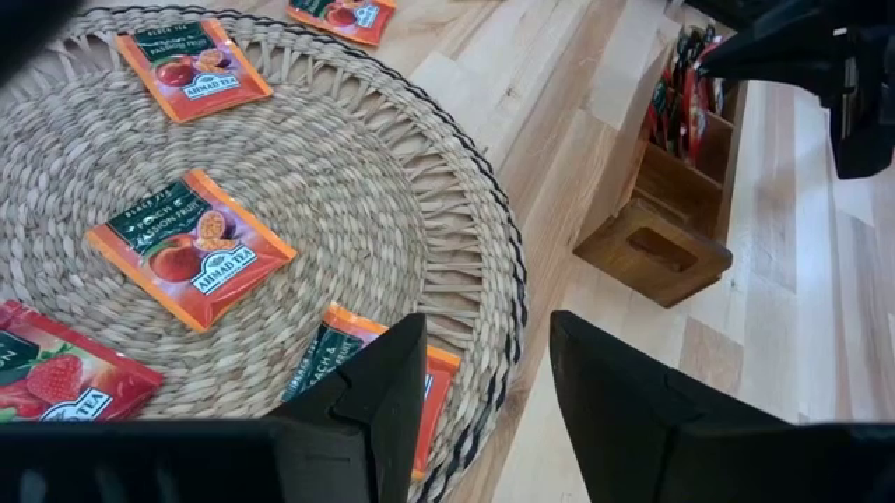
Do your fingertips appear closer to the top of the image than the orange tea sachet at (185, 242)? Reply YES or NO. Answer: NO
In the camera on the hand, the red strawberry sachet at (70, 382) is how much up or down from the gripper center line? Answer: 5.9 cm down
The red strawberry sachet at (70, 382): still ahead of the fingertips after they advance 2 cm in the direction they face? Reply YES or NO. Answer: YES
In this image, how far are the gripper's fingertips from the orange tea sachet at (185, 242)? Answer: 18.9 cm
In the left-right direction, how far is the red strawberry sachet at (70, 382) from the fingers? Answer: 17.0 cm left
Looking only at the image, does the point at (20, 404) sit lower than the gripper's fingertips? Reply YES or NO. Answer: YES
